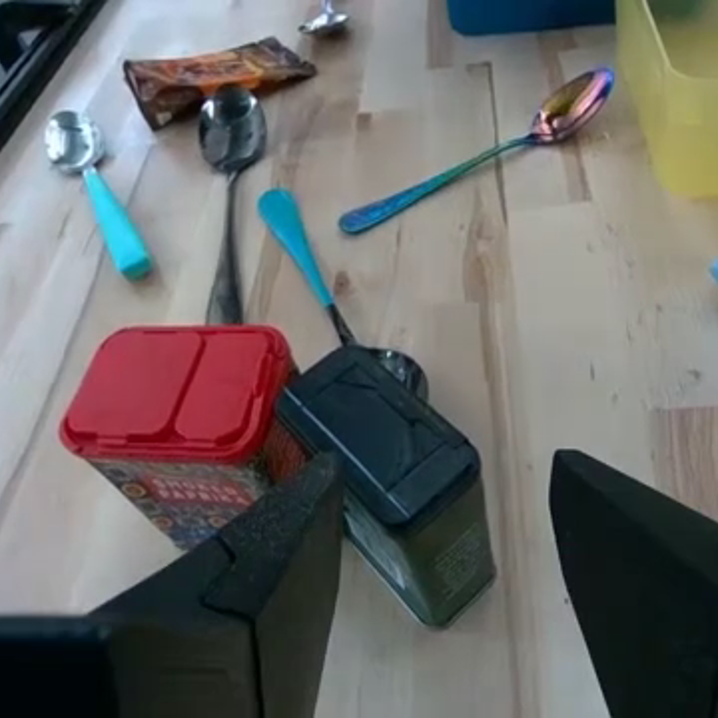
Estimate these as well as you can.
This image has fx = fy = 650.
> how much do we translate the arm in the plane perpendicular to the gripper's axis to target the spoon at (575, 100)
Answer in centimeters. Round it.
right: 9, then up: 7
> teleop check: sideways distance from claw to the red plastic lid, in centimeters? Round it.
left: 7
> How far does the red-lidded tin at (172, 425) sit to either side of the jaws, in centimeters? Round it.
left: 7
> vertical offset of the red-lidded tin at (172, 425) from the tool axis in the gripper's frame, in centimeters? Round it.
down: 2
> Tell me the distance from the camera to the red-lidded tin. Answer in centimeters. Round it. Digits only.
18
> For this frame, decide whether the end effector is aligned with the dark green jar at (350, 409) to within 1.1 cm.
no
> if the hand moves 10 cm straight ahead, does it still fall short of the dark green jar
no
